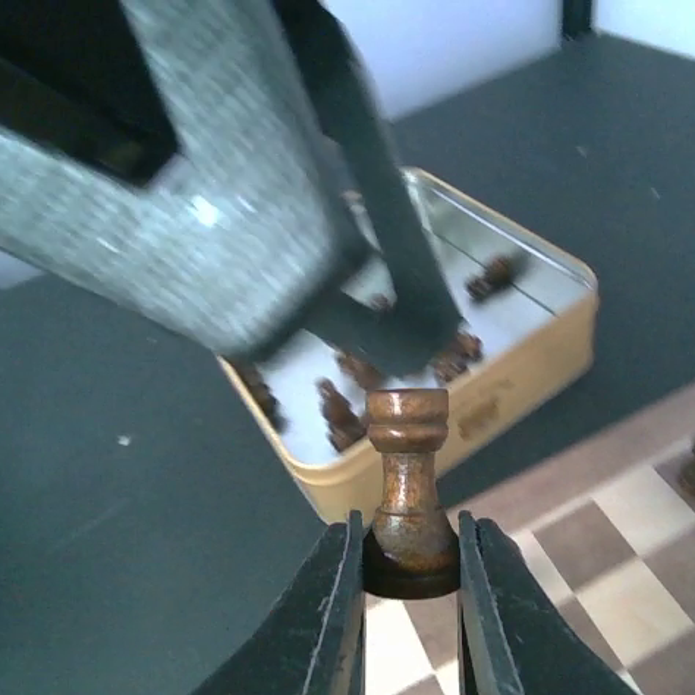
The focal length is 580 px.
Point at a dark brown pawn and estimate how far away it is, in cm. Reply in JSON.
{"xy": [497, 274], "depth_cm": 37.5}
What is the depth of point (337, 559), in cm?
7.6
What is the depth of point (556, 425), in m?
0.302
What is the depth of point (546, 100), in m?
0.558
